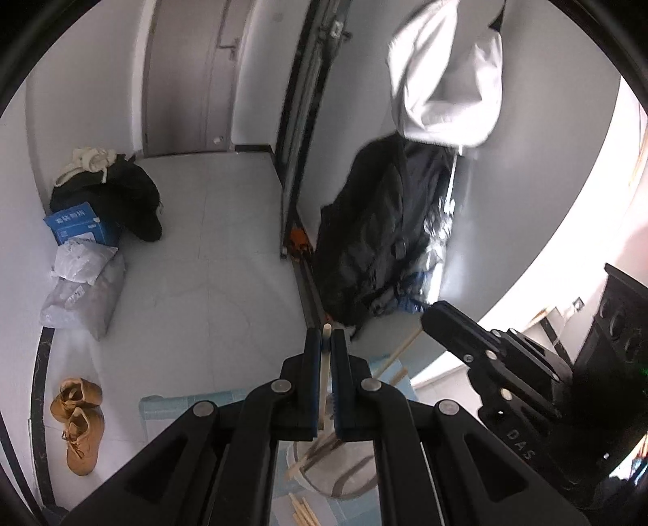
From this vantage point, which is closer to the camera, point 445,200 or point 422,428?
point 422,428

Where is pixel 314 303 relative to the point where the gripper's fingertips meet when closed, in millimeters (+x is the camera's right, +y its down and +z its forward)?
(-37, 75, 870)

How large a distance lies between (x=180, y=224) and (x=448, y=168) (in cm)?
128.6

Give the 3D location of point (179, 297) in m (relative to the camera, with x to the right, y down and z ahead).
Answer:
(-0.580, 0.089, 0.884)

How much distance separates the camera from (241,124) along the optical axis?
185.7 cm

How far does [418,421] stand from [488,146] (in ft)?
1.46

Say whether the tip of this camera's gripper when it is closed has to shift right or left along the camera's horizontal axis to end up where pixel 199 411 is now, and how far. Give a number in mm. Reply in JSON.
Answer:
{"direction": "left", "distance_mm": 37}

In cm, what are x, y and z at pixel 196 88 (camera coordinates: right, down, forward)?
(-106.6, -157.1, 144.5)

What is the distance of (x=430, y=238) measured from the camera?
0.41 meters

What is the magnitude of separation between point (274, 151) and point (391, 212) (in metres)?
1.99

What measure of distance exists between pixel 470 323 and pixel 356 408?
97 mm

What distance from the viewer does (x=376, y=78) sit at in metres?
0.53

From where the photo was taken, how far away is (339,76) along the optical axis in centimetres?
69.1

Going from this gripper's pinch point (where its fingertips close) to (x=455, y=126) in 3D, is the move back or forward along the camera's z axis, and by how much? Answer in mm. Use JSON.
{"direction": "forward", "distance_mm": 139}

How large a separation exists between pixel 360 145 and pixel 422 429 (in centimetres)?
76.6

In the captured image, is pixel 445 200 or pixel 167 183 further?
pixel 167 183

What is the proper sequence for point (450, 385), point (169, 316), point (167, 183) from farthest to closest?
point (167, 183)
point (450, 385)
point (169, 316)

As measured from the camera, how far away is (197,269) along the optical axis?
3.307ft

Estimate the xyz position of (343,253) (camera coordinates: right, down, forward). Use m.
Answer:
(0.038, -0.043, 0.472)

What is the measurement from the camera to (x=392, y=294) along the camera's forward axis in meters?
0.50

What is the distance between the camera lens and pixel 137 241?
1.01 m

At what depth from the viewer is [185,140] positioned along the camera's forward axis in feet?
5.78

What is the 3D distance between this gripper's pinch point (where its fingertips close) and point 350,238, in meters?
0.34

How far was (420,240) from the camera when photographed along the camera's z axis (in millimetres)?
434

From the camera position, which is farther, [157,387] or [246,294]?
[246,294]

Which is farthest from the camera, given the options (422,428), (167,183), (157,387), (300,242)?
(167,183)

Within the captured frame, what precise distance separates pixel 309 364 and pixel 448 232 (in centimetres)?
41.3
